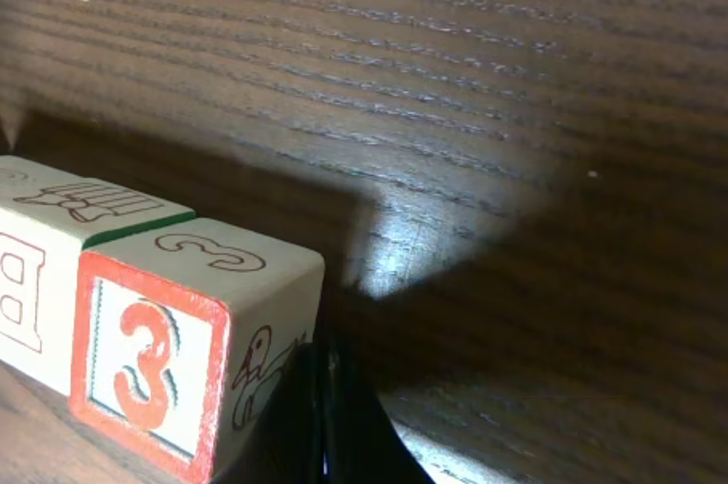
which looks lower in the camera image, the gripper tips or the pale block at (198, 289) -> the gripper tips
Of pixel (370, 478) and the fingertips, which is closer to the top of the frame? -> the fingertips
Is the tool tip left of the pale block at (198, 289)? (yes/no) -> no
